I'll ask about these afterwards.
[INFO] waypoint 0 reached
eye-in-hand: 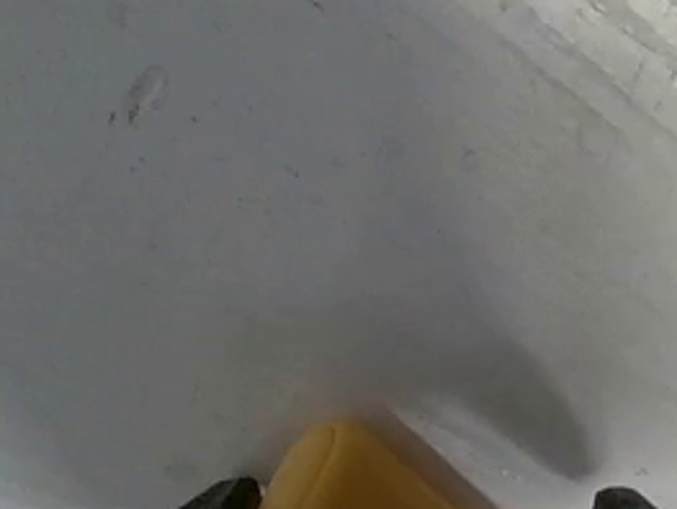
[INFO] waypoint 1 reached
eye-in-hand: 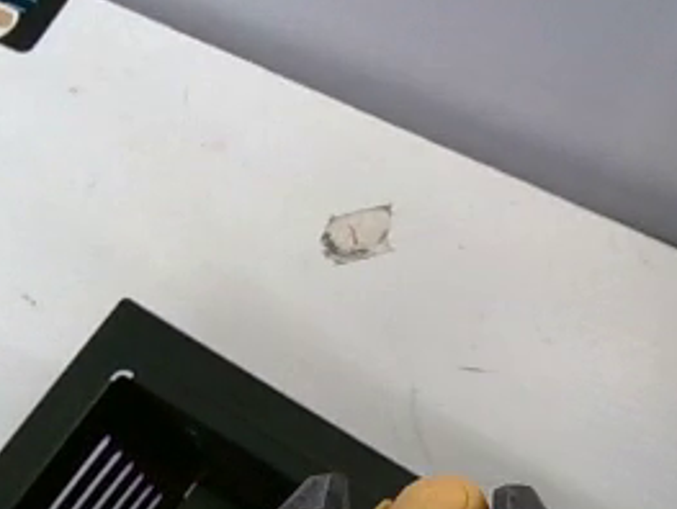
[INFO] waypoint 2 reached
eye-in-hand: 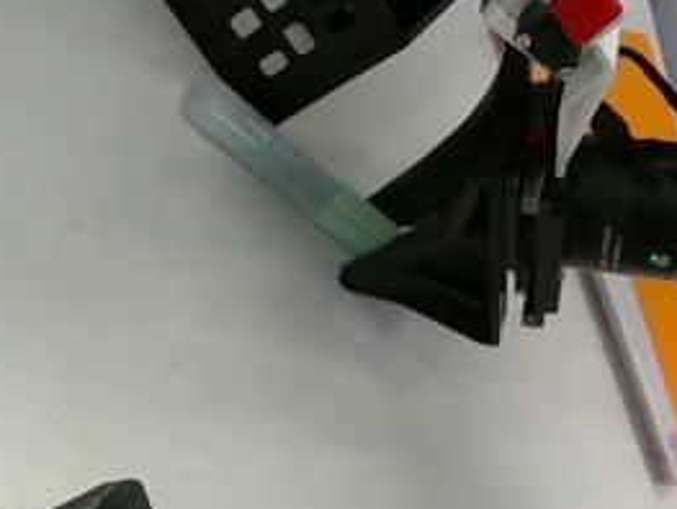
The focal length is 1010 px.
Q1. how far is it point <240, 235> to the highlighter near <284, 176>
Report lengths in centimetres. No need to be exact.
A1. 4 centimeters.

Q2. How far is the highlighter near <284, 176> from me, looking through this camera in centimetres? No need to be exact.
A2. 46 centimeters.

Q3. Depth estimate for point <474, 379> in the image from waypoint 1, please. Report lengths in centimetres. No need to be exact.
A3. 37 centimeters.

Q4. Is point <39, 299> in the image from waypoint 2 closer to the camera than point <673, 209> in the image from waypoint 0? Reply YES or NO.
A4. NO.

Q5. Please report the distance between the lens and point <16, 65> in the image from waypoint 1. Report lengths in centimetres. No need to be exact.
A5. 44 centimeters.

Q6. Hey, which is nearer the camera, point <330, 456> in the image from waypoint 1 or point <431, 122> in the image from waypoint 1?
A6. Point <330, 456> in the image from waypoint 1.

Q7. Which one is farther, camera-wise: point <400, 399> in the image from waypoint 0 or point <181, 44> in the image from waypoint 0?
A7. Point <400, 399> in the image from waypoint 0.

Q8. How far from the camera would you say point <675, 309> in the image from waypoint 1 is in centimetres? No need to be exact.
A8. 38 centimeters.

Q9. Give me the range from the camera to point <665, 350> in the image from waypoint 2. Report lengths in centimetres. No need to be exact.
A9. 68 centimeters.

